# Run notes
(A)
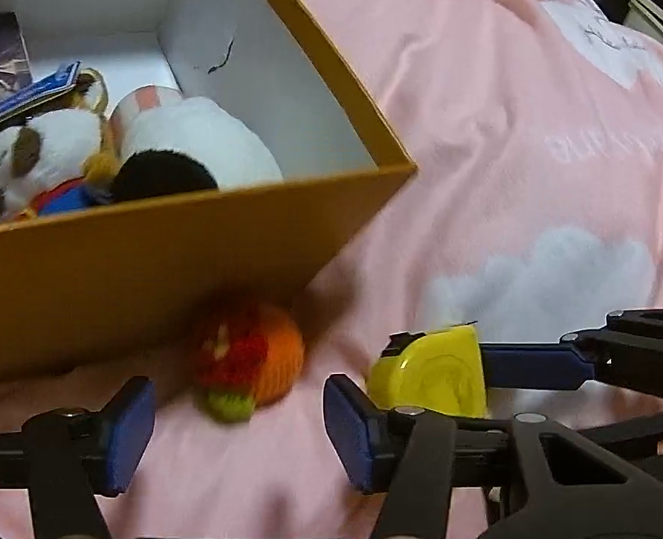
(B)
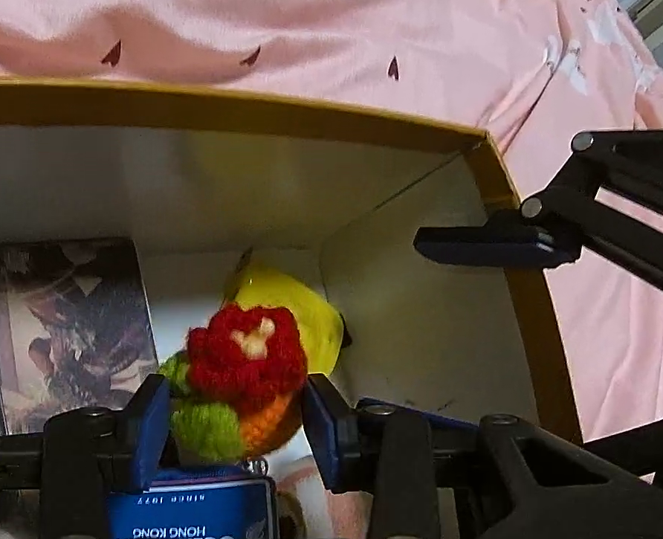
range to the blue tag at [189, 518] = 14.4 centimetres
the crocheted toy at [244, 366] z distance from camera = 13.8 centimetres
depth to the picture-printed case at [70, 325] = 16.9 centimetres
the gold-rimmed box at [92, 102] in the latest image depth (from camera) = 10.7 centimetres
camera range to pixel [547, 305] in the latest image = 17.8 centimetres
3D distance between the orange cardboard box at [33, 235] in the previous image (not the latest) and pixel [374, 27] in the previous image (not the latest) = 26.2 centimetres
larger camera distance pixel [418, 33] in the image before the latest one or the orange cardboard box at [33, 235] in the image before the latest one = Pixel [418, 33] in the image before the latest one
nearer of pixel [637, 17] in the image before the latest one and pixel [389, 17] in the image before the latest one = Pixel [389, 17] in the image before the latest one
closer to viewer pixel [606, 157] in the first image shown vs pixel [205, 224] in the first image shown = Pixel [205, 224] in the first image shown
